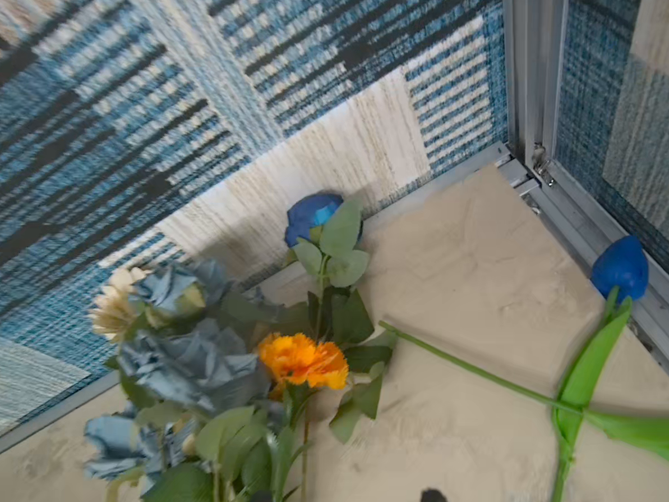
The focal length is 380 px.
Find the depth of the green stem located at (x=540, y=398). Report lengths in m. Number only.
0.262
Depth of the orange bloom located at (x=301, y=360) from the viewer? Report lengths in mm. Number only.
271
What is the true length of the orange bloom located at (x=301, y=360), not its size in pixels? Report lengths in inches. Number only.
2.5
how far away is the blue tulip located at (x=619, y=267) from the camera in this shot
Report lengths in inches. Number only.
10.5
